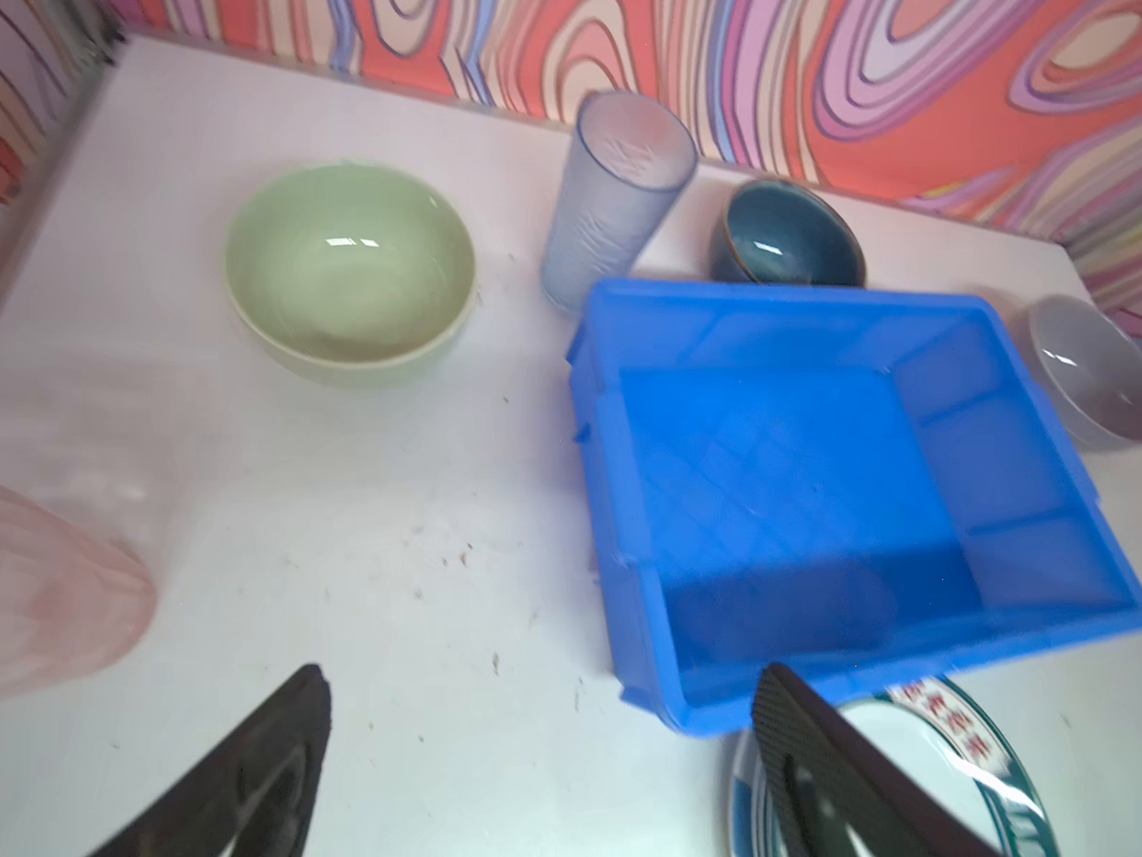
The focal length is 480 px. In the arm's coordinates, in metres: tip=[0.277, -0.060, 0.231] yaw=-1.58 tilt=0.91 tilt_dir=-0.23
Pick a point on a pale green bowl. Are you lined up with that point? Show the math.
Pale green bowl: at (348, 271)
Where the gripper would land if lowered straight down: (435, 665)
Gap right in the image ≈ -0.089 m
Gap up in the image ≈ 0.263 m
Image right, in the arm's axes = (cos(yaw), sin(yaw)) = (cos(-1.58), sin(-1.58)) = (-0.009, -1.000)
Image up, in the arm's axes = (-sin(yaw), cos(yaw)) = (1.000, -0.009)
Move = gap right × image right + gap up × image up = -0.089 × (-0.009, -1.000) + 0.263 × (1.000, -0.009) = (0.264, 0.087) m
New position = tip + move = (0.277, -0.060) + (0.264, 0.087) = (0.541, 0.027) m
Distance to move = √(0.264² + 0.087²) = 0.278 m
Lined up (within 0.02 m)? 0.278 ≥ 0.02, so no
